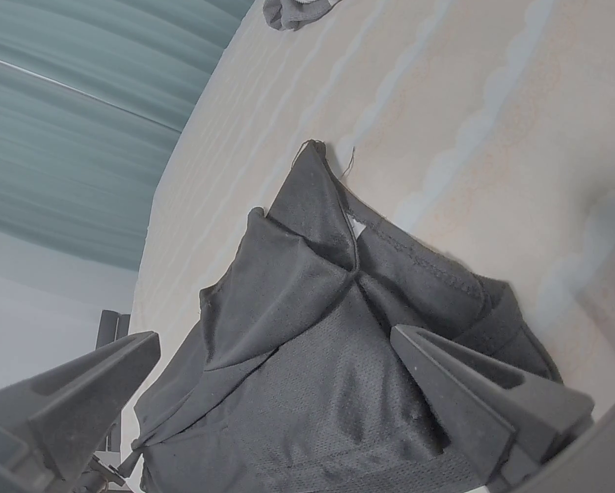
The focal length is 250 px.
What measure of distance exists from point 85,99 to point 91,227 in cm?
116.7

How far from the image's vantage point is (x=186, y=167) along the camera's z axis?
0.700m

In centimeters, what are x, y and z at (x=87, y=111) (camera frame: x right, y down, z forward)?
(-139.9, -82.5, 109.5)

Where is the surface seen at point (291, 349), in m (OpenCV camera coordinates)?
(-0.009, 0.071, 0.171)

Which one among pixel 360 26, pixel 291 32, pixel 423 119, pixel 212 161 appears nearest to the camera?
pixel 423 119

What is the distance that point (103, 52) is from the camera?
2.937 feet

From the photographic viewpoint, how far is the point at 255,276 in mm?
227

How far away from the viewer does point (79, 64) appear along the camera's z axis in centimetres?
87.2

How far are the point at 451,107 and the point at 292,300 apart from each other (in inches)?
6.07

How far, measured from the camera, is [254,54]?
18.44 inches

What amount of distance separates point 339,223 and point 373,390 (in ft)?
0.326

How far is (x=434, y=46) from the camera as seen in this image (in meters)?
0.133

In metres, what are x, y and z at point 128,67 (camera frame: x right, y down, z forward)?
(-1.029, -1.029, 1.017)

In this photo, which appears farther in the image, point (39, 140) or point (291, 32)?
point (39, 140)

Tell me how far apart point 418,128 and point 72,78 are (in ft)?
6.212

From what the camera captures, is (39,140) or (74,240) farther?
(74,240)

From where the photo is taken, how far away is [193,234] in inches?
17.50

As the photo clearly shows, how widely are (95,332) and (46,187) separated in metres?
1.314

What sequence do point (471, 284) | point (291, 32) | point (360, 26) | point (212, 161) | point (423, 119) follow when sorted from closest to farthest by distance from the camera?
1. point (471, 284)
2. point (423, 119)
3. point (360, 26)
4. point (291, 32)
5. point (212, 161)

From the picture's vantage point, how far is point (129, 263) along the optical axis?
221.7cm

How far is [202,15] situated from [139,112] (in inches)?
28.41

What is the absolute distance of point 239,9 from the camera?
3.306 ft

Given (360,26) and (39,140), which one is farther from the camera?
(39,140)
